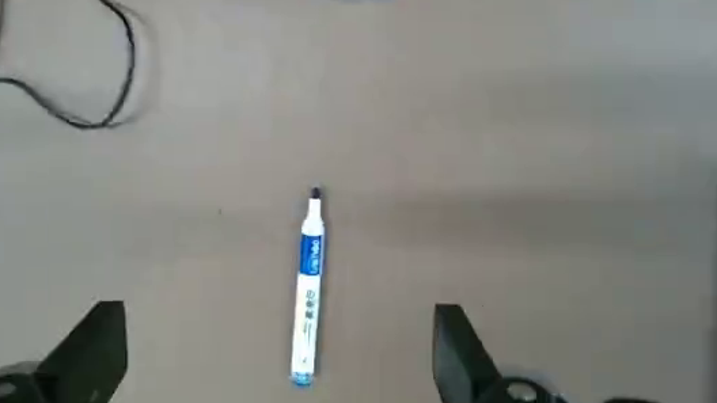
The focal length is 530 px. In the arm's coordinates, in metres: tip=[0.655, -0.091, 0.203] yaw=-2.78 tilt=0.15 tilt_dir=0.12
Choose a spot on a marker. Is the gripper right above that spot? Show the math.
Marker: pixel (306, 312)
Going straight down, the gripper lands at: (348, 189)
Offset right in the image ~ -0.027 m
Offset up in the image ~ -0.082 m
Image right, in the arm's axes = (cos(yaw), sin(yaw)) = (cos(-2.78), sin(-2.78)) = (-0.935, -0.354)
Image up, in the arm's axes = (-sin(yaw), cos(yaw)) = (0.354, -0.935)
Move = offset right * image right + offset up * image up = -0.027 * (-0.935, -0.354) + (-0.082) * (0.354, -0.935) = (-0.004, 0.086) m
Goal = tip + move = (0.655, -0.091) + (-0.004, 0.086) = (0.651, -0.005) m
Distance to move = sqrt((-0.004)**2 + 0.086**2) = 0.086 m
Lined up (within 0.02 m)? 0.086 >= 0.02, so no
